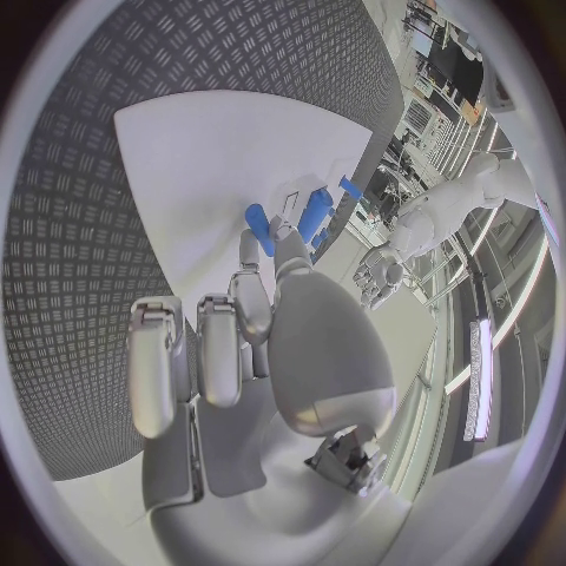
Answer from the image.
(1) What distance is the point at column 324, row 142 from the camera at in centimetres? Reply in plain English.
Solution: The estimated depth of the point at column 324, row 142 from the camera is 14.6 cm.
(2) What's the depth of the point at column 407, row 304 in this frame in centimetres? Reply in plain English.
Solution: The depth of the point at column 407, row 304 is 99.4 cm.
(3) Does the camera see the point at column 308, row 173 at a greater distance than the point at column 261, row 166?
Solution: yes
